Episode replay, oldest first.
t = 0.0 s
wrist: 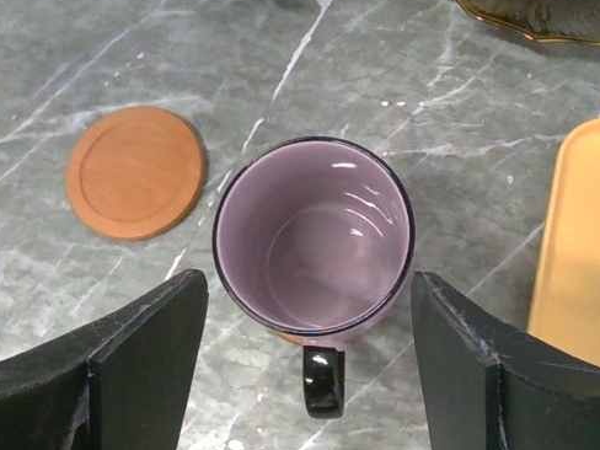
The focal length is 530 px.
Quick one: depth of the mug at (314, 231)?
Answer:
Approximately 30.8 centimetres.
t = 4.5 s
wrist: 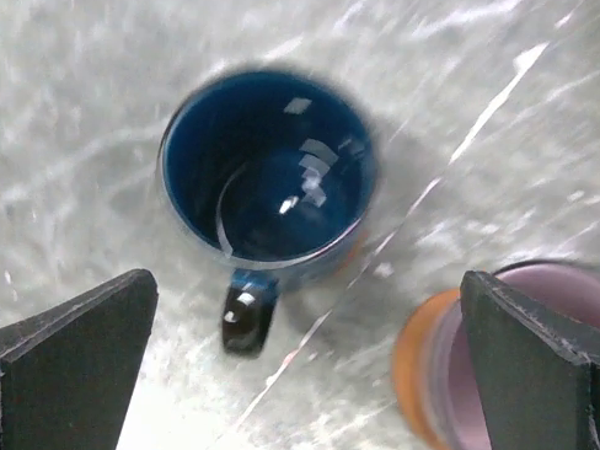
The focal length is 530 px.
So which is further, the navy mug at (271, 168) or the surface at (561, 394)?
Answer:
It would be the navy mug at (271, 168).
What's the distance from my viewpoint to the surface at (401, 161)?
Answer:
Roughly 31.2 centimetres from the viewpoint.
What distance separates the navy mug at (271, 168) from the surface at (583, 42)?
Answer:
Best guess: 21.5 centimetres.
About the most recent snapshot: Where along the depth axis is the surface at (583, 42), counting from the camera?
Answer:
Around 32.6 centimetres.
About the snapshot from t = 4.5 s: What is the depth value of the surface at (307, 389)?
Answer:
Around 28.4 centimetres.
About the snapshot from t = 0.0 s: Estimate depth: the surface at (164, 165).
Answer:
It's about 34.6 centimetres away.
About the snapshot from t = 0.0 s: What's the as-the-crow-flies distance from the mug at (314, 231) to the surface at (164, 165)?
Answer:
Approximately 11.0 centimetres.
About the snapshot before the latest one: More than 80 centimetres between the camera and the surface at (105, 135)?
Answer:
No
